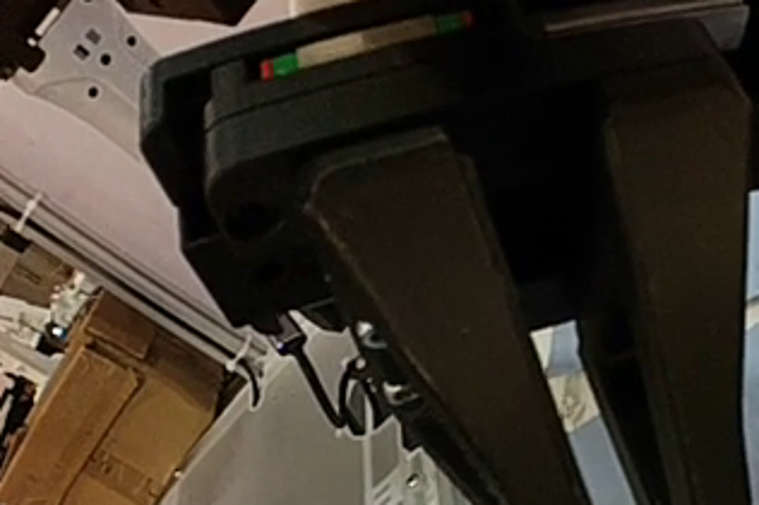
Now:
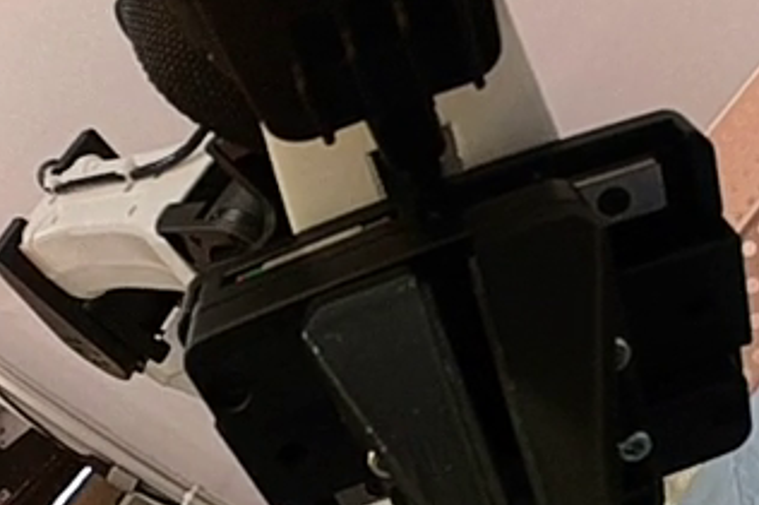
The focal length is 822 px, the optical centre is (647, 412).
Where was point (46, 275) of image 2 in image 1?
out of view
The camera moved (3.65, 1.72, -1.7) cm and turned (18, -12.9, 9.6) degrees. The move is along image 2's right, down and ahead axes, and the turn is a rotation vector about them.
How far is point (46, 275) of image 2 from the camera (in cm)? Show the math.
In image 1: out of view, so can't triangulate
Depth ≈ 34.2 cm
